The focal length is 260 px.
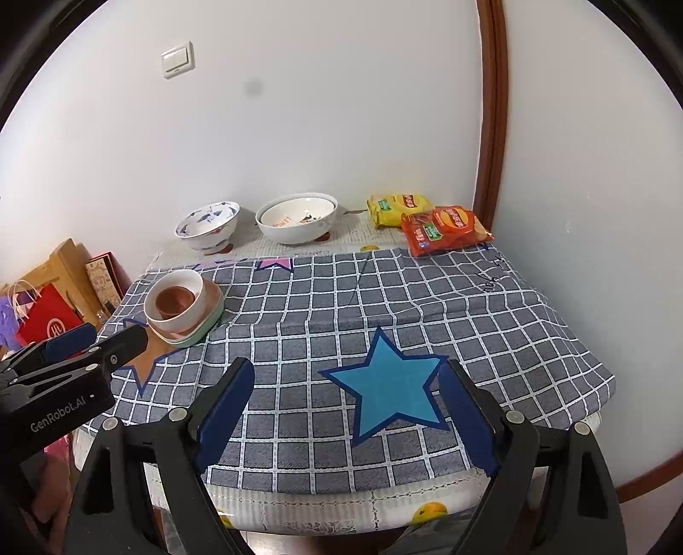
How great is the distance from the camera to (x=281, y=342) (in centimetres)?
38.1

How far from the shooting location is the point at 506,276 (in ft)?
1.453

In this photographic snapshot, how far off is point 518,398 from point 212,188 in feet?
2.682

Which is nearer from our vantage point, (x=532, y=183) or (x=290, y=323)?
(x=290, y=323)

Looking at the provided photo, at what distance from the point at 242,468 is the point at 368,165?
0.698 m

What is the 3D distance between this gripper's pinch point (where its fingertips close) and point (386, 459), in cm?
20.0

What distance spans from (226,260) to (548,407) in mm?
671

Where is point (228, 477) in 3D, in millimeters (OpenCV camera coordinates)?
(-140, 221, 229)

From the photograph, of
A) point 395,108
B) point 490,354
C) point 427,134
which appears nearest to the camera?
point 490,354

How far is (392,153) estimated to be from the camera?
2.053 ft

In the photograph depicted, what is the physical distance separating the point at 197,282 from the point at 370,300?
30.4 centimetres

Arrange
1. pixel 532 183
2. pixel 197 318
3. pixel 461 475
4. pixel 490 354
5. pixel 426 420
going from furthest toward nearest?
pixel 532 183
pixel 197 318
pixel 490 354
pixel 426 420
pixel 461 475

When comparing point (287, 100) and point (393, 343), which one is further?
point (287, 100)

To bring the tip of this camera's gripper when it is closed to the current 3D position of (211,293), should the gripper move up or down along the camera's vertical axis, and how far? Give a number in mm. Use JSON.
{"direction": "up", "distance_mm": 33}

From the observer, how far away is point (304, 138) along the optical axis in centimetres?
57.9

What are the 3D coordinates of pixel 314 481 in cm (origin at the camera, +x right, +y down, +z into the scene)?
(-3.5, 21.0, 23.3)

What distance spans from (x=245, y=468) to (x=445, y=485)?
230mm

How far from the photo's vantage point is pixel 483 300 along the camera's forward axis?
1.326ft

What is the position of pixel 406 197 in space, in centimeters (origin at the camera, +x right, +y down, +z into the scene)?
(15.4, -24.0, 63.5)

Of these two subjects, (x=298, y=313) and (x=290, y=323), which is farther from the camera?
(x=298, y=313)

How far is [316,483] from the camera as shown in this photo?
0.231 m

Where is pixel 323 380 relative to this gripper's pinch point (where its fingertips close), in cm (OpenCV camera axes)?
(-3.2, 8.2, 20.5)

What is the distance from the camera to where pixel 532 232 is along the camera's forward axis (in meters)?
0.539

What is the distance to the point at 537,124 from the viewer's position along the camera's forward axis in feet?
1.309

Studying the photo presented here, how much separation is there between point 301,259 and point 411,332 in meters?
0.273

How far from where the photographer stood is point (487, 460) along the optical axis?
0.204 ft

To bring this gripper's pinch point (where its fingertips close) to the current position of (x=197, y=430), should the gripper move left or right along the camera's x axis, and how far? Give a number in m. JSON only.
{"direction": "left", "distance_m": 0.049}
